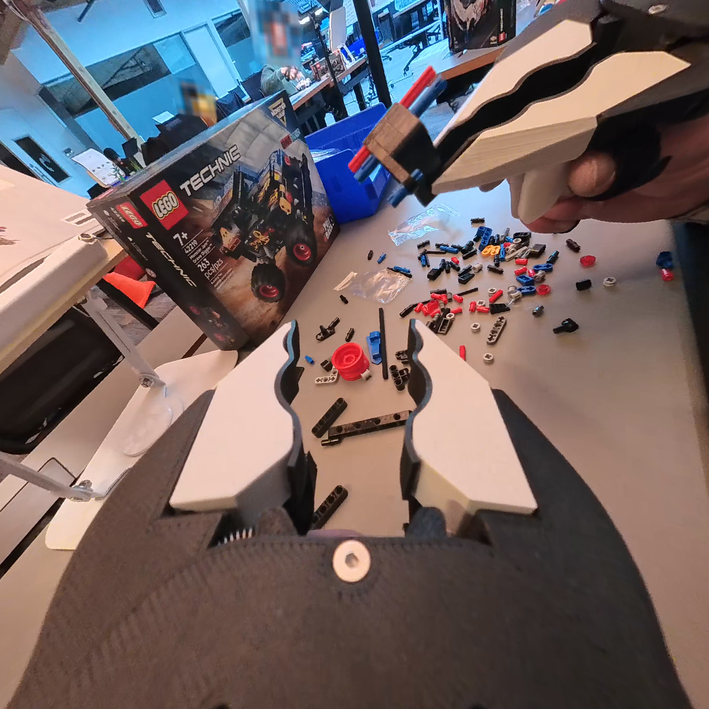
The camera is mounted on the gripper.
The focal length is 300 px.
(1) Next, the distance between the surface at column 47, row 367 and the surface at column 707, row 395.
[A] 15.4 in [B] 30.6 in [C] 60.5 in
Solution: [C]
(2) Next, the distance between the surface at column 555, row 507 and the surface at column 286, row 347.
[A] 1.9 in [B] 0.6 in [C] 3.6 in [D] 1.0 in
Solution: [C]
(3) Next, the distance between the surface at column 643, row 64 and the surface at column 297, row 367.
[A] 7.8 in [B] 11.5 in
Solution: [B]
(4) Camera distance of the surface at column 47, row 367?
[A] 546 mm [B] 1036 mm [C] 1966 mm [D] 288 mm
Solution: [B]
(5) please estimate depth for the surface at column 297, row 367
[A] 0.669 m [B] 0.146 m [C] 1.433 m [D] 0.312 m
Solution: [D]
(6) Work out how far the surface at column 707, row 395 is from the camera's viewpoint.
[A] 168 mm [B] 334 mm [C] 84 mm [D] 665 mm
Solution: [A]
